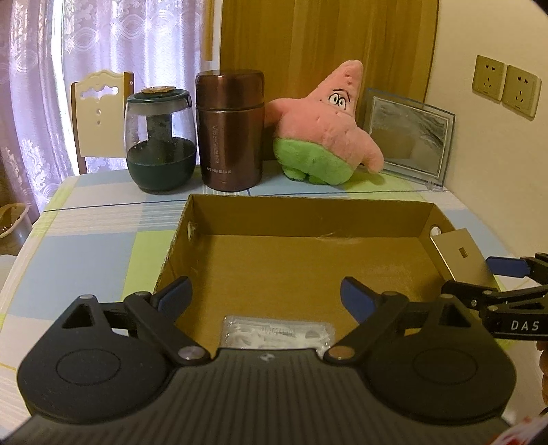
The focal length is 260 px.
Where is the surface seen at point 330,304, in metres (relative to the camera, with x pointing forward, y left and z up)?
(0.252, -0.066, -0.091)

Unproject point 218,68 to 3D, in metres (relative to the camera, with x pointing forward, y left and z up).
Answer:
(0.394, 0.087, 0.266)

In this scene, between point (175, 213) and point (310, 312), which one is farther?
point (175, 213)

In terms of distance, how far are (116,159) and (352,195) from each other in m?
1.056

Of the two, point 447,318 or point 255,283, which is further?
point 255,283

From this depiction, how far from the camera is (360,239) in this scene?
0.336 meters

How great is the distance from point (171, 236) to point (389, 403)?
0.322 m

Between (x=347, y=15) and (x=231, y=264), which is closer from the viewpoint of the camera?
(x=231, y=264)

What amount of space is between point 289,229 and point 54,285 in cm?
31.5

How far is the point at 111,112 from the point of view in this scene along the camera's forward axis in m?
0.839

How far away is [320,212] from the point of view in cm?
31.1

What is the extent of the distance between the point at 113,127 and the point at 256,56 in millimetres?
786

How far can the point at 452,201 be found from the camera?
0.448m

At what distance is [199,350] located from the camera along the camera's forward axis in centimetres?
6.1

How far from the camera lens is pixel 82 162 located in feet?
3.281

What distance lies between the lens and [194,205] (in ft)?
0.975

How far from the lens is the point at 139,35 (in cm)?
88.5
